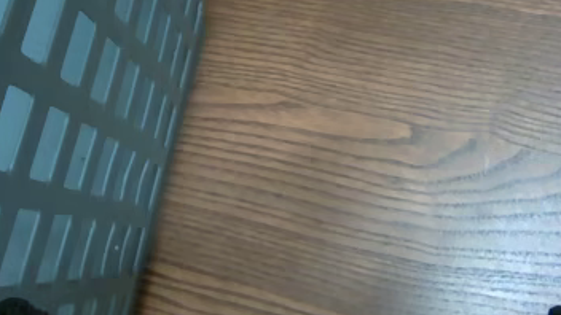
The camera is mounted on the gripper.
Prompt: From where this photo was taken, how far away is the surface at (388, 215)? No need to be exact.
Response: 32 centimeters

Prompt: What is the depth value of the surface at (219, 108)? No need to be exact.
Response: 35 centimeters

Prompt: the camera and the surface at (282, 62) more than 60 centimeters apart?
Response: No

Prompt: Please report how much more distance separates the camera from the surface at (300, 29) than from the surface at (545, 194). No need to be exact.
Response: 5 centimeters

